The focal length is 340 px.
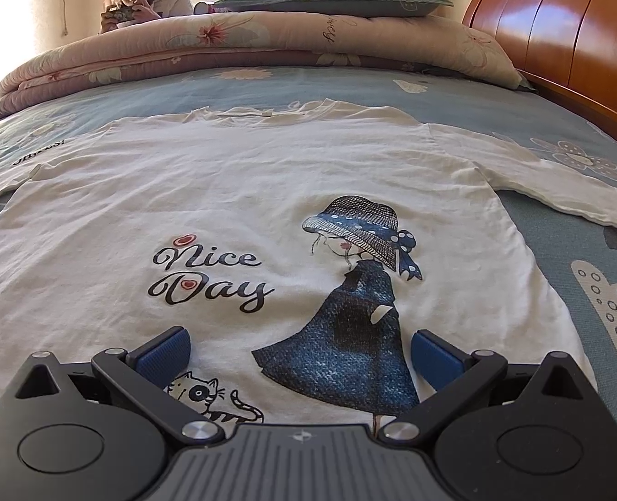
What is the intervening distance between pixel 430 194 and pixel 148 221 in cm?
21.3

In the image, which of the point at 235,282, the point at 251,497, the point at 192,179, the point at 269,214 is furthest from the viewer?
the point at 192,179

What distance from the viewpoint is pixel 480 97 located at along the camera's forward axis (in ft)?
2.01

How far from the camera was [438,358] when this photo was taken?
10.7cm

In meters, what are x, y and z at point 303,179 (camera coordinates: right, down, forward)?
(-0.004, -0.057, 0.269)

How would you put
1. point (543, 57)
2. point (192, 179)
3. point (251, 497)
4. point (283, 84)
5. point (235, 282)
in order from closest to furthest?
1. point (251, 497)
2. point (235, 282)
3. point (192, 179)
4. point (283, 84)
5. point (543, 57)

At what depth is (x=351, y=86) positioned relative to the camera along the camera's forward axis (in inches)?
23.34

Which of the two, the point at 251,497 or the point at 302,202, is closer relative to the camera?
the point at 251,497

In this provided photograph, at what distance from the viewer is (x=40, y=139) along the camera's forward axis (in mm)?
448

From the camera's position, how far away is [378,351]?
5.72 inches

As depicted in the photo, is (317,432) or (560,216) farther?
(560,216)

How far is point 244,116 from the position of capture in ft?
1.39

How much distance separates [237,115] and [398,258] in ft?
1.10

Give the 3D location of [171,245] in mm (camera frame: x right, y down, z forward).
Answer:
(-85, -4, 201)

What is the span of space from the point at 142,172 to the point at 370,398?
0.28 meters

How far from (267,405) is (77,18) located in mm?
3004

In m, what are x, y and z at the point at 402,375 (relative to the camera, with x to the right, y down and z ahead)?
(0.040, 0.053, 0.135)

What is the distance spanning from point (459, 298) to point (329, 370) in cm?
8.2

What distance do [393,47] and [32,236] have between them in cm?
92.5

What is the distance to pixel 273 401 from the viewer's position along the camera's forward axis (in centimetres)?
12.7

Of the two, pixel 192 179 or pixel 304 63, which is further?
pixel 304 63

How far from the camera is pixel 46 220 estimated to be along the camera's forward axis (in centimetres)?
23.0

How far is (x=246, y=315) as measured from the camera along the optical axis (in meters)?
0.16
